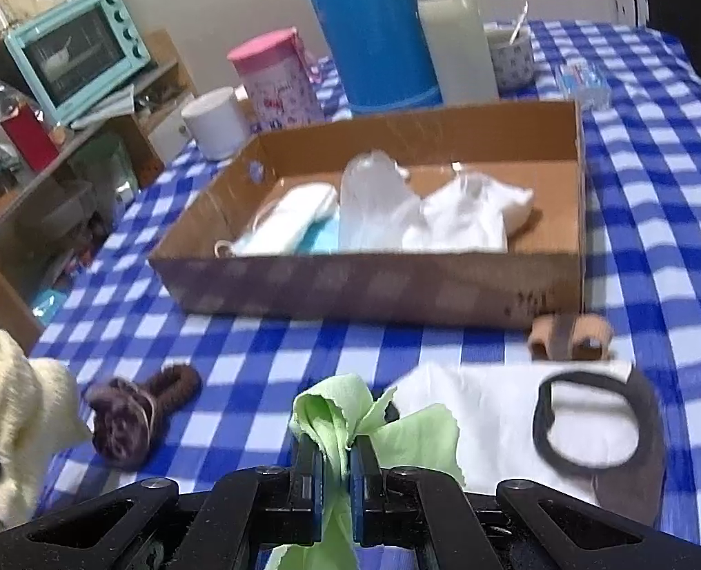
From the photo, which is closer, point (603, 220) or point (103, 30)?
point (603, 220)

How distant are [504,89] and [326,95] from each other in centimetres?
28.8

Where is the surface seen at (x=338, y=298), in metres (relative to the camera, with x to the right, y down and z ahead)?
(-0.008, 0.009, 0.359)

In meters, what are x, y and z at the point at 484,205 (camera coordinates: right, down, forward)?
(0.100, -0.060, 0.377)

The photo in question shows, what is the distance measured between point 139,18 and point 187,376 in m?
1.366

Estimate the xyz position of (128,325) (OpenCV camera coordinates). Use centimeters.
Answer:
(-21.5, 3.7, 46.9)

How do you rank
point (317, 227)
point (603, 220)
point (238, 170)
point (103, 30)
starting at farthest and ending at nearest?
point (103, 30), point (238, 170), point (317, 227), point (603, 220)

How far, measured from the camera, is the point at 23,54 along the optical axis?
94.4 centimetres

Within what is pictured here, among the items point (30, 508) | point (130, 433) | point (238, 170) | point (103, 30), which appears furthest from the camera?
point (103, 30)

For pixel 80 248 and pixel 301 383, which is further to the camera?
pixel 80 248

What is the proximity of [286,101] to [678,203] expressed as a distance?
476 mm

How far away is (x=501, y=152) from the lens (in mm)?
461

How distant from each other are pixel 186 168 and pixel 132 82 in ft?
2.590

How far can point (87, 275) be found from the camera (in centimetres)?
57.5

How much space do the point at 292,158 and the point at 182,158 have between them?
30.9cm

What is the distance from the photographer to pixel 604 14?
3.407ft

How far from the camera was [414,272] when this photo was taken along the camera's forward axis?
0.317m

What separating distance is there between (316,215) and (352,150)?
0.101 metres

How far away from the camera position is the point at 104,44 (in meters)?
1.216

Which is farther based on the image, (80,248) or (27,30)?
(80,248)

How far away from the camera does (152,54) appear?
4.475 feet

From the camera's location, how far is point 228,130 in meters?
0.675

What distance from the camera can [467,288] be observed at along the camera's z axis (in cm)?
31.0
